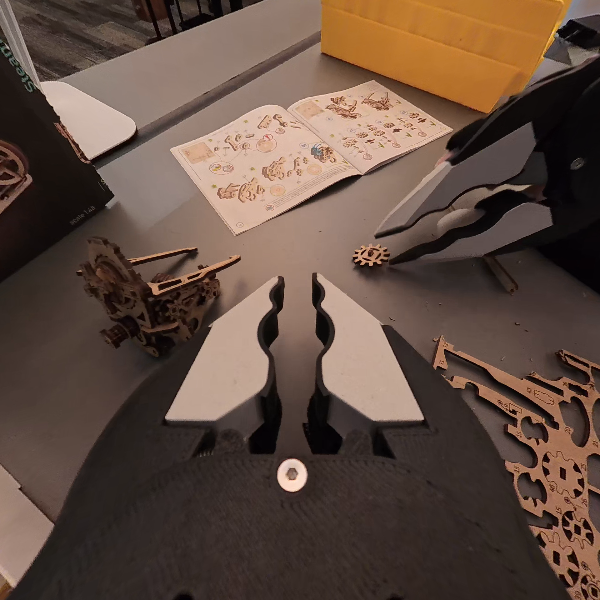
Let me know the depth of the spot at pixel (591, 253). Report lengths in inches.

8.3

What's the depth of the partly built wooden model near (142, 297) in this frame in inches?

4.9

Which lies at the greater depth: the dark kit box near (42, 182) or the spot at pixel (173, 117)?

spot at pixel (173, 117)

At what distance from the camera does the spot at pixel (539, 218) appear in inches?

6.6

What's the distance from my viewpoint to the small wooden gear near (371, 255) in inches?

8.1

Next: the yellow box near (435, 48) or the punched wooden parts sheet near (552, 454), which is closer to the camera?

punched wooden parts sheet

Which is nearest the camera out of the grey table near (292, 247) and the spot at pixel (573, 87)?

spot at pixel (573, 87)

